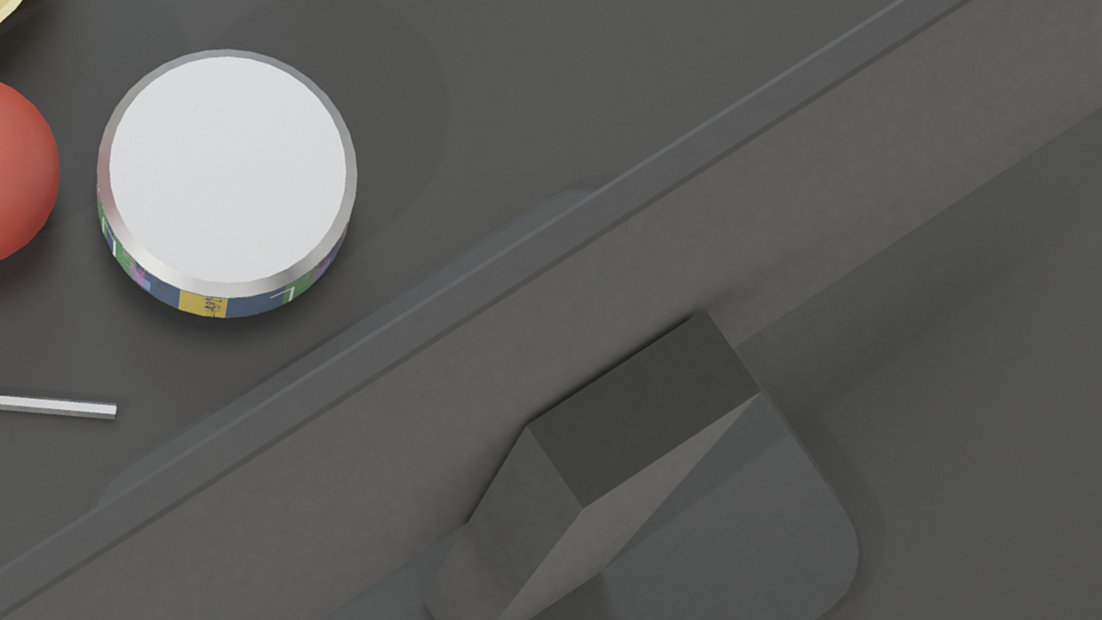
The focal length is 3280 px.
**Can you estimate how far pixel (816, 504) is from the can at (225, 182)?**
roughly 22.4 centimeters

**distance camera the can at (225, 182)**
roughly 107.0 centimeters

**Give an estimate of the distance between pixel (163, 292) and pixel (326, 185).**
roughly 6.4 centimeters

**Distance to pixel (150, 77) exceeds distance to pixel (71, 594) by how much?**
roughly 46.3 centimeters

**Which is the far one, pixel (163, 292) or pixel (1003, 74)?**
pixel (163, 292)

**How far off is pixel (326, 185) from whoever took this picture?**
roughly 107.4 centimeters

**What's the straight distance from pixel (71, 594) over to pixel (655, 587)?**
roughly 48.6 centimeters

